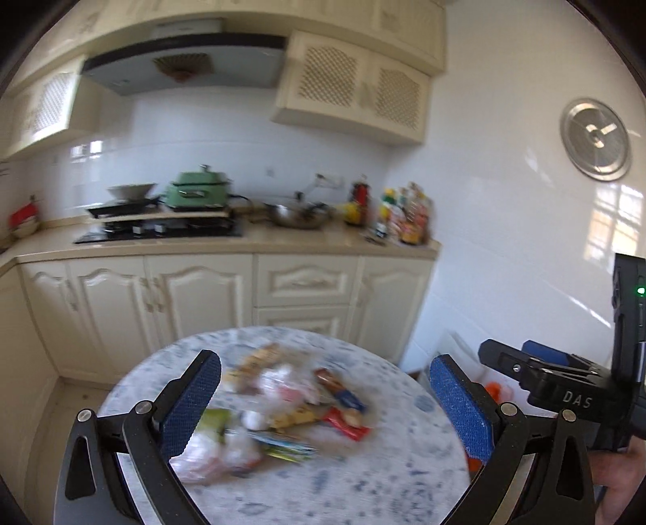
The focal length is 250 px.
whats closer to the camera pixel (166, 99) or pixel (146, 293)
pixel (146, 293)
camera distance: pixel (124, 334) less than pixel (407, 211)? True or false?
true
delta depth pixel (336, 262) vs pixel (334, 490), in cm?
70.3 cm
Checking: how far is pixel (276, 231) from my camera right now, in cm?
95.1 cm
